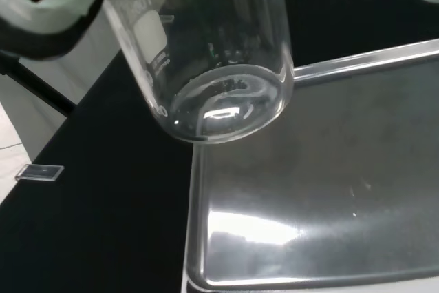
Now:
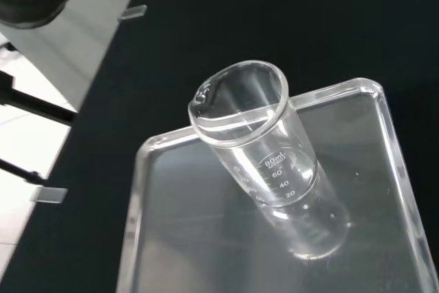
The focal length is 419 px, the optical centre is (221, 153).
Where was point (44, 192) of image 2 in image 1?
[32, 169]
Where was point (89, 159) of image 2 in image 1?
[97, 137]
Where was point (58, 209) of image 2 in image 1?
[52, 184]
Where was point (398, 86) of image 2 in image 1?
out of view
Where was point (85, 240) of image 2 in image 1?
[92, 214]
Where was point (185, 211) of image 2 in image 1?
[262, 152]
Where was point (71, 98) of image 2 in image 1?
[25, 135]
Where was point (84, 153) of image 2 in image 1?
[91, 131]
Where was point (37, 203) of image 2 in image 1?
[22, 179]
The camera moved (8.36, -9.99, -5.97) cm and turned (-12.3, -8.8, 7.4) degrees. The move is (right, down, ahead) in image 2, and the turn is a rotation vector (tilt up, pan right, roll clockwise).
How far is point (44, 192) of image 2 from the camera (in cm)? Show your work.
Same point in image 1: (32, 169)
Lens distortion: small
With the camera's turn undone = (32, 169) rotated by (12.3, 8.8, -7.4) degrees = (101, 99)
Shift in y = 99 - 192 = -93 px
Pixels from centre = 99 - 153 = -54 px
Depth = (focal length * move down - pixels from centre * move ahead) / shift = (419 * (-9.99) - (-54) * (-5.97)) / (-93) = (-4185.81 - 322.38) / (-93) = -4508.19 / (-93) = 48.5 cm
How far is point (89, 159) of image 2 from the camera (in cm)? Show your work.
Same point in image 1: (97, 137)
Lens distortion: small
With the camera's turn undone = (97, 137) rotated by (12.3, 8.8, -7.4) degrees = (155, 59)
Shift in y = 59 - 159 = -100 px
Pixels from centre = 59 - 153 = -94 px
Depth = (focal length * move down - pixels from centre * move ahead) / shift = (419 * (-9.99) - (-94) * (-5.97)) / (-100) = (-4185.81 - 561.18) / (-100) = -4746.99 / (-100) = 47.5 cm
